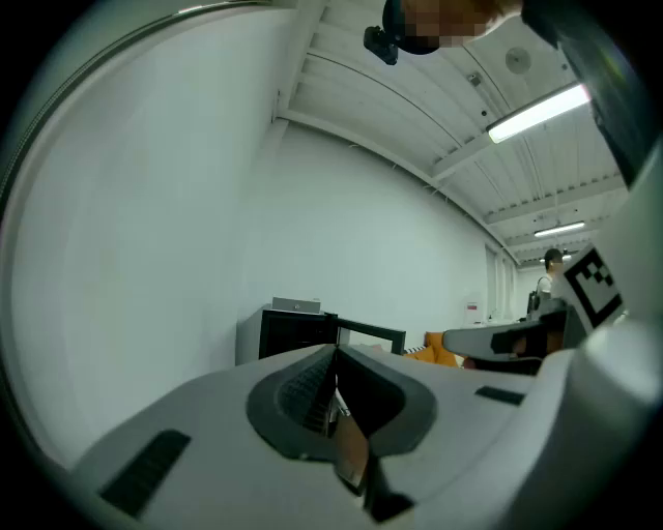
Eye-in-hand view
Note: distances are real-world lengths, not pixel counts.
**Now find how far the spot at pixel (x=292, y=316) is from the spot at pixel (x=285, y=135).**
1.58 m

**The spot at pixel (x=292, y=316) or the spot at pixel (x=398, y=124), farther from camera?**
the spot at pixel (x=398, y=124)

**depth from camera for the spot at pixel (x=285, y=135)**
1.20 m

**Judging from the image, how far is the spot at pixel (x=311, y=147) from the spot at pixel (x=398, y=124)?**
0.95 m

